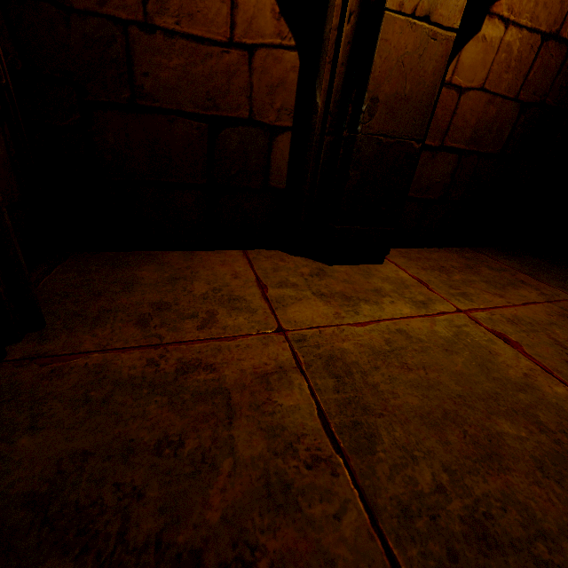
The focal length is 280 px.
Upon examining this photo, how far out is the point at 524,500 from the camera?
774mm

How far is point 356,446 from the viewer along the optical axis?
850 mm

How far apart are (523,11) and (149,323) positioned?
2.89 metres

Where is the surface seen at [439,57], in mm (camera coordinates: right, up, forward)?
(826, 1203, 1507)

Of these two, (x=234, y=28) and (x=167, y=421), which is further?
(x=234, y=28)

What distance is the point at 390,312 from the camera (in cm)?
153

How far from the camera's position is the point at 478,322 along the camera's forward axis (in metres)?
1.55

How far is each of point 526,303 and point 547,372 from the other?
29.8 inches

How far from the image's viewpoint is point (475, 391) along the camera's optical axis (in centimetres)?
110

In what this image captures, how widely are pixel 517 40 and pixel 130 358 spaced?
2.96m

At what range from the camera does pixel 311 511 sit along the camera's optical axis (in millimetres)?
692

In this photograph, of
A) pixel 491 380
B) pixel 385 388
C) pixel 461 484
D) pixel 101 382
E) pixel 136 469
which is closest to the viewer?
pixel 136 469

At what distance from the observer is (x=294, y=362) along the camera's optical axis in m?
1.12

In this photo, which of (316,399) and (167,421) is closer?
(167,421)

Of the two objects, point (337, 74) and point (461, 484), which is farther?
point (337, 74)

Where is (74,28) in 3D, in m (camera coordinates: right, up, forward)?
(-0.93, 1.13, 1.26)

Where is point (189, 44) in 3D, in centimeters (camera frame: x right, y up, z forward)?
(-47, 118, 140)

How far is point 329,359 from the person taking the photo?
1160 millimetres

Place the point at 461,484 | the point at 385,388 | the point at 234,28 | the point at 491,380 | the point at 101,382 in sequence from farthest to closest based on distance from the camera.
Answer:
the point at 234,28 > the point at 491,380 > the point at 385,388 > the point at 101,382 > the point at 461,484

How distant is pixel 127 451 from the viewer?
0.76 meters

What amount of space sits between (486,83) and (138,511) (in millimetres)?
2911

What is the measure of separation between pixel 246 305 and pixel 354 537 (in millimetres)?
973

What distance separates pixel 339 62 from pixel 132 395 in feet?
5.96
